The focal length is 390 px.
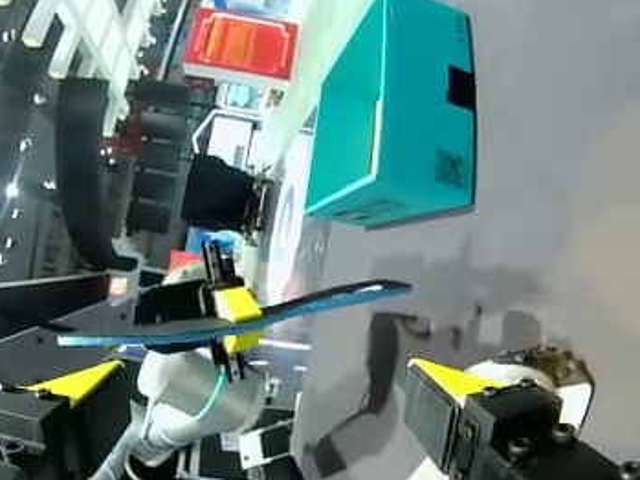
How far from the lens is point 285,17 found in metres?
6.531

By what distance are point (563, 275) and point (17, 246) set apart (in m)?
7.920

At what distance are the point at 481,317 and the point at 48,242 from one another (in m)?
8.305

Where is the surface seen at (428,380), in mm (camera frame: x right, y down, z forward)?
(32, 40, 105)

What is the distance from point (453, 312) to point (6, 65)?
6.903 meters

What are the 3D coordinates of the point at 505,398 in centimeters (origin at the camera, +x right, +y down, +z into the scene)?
(4.4, 3.6, 7.7)

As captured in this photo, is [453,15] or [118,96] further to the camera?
[118,96]

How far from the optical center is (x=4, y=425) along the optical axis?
0.055 meters

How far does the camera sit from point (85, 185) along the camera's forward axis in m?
6.416

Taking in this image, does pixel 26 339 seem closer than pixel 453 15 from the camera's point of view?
No

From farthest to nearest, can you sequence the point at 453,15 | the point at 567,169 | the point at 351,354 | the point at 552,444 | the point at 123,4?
the point at 123,4 > the point at 351,354 > the point at 453,15 > the point at 567,169 > the point at 552,444

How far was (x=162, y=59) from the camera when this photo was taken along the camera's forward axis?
7012 millimetres

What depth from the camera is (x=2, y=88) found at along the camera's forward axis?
14.175 ft

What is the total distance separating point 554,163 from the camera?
331mm

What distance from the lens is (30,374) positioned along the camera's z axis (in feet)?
18.763

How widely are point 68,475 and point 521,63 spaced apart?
508mm

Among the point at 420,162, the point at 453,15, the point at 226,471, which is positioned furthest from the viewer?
the point at 226,471

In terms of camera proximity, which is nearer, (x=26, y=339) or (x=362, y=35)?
(x=362, y=35)

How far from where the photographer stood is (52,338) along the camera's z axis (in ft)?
20.078

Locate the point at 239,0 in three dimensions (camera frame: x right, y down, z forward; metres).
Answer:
(-1.415, -4.597, 6.342)

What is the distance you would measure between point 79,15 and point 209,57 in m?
2.713

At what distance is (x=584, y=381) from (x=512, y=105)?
0.308 metres

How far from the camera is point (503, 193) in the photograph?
0.409 meters
